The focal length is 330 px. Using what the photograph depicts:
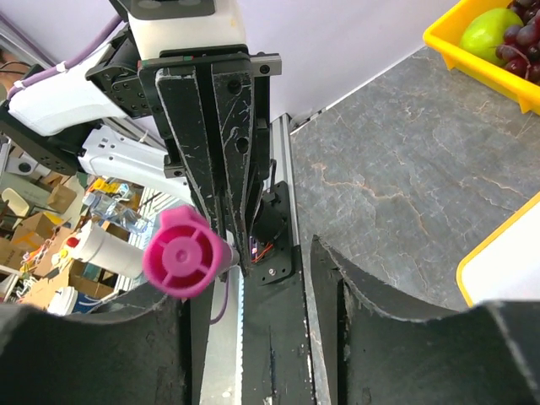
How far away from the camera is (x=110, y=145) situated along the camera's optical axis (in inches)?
17.56

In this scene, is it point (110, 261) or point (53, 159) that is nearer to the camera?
point (53, 159)

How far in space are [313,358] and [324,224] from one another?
196 millimetres

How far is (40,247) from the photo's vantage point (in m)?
3.171

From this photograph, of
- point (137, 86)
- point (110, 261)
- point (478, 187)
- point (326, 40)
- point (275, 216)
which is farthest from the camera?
point (110, 261)

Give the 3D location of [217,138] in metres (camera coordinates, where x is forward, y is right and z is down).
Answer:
(0.195, -0.030, -0.038)

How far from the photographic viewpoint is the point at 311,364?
0.415 m

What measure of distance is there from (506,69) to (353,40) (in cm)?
31.8

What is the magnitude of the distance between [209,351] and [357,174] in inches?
14.78

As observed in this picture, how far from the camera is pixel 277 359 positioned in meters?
0.448

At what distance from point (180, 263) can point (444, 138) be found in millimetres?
476

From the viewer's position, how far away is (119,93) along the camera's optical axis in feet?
0.979

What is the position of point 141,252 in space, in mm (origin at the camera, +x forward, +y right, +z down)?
(826, -320, 125)

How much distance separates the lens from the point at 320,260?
13.6 centimetres

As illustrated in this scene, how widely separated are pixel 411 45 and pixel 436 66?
0.456 ft

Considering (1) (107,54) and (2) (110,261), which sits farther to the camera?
(2) (110,261)

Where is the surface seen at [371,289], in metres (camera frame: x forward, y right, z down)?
(0.088, 0.027, 0.023)

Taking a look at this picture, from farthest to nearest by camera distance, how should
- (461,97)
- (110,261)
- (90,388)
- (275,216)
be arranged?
(110,261) > (275,216) > (461,97) > (90,388)

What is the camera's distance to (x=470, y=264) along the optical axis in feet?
1.049

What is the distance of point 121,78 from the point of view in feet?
0.936

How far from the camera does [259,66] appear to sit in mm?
181

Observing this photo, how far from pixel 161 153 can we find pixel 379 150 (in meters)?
0.332

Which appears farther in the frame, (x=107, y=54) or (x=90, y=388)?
(x=107, y=54)
